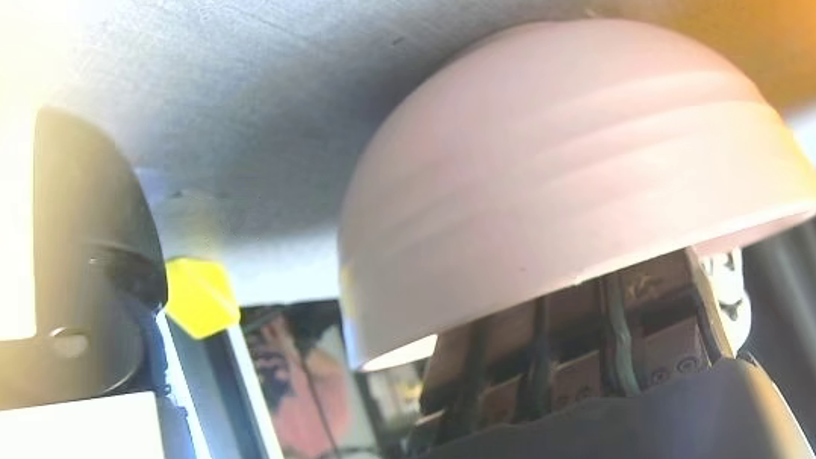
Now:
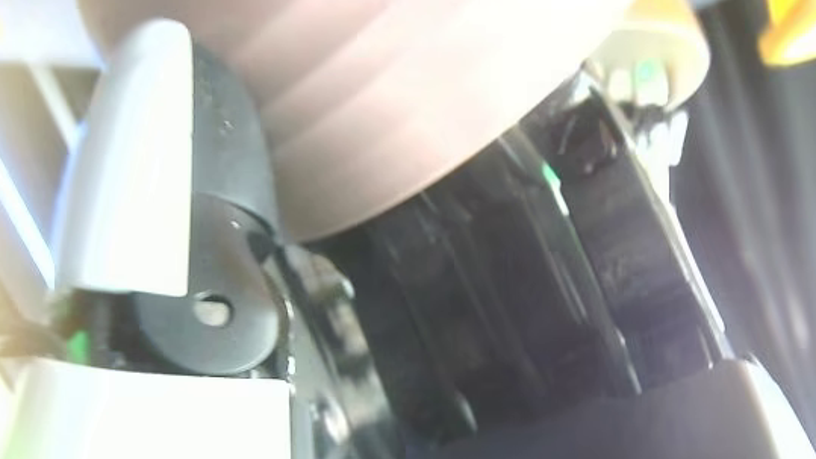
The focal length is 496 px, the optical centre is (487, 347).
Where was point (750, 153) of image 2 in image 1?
out of view
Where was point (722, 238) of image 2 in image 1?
out of view
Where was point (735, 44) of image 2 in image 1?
out of view
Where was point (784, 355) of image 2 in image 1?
out of view
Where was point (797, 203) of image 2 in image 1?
out of view
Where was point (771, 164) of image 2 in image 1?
out of view
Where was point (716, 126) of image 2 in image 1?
[810, 307]
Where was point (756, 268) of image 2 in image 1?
out of view
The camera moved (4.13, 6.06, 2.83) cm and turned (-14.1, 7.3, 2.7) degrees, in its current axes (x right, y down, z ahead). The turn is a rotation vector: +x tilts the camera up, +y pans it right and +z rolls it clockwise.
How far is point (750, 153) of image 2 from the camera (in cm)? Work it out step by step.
Same point in image 1: out of view, so can't triangulate
Depth by eye ≈ 73.7 cm
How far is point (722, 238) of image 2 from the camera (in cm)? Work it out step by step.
Same point in image 1: out of view, so can't triangulate
Depth by eye ≈ 78.3 cm
